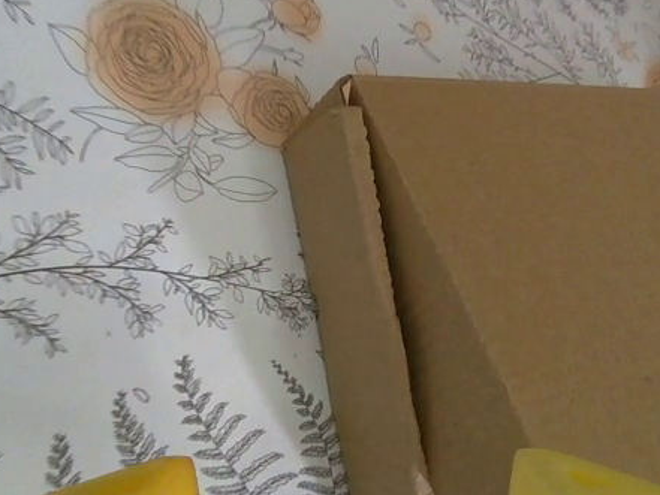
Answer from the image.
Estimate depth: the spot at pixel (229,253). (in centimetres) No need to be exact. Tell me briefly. Depth: 18 cm.
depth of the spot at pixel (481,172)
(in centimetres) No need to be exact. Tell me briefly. The spot at pixel (481,172) sits about 17 cm away.
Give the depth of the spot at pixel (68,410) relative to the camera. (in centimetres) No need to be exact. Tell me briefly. Maybe 15 cm.
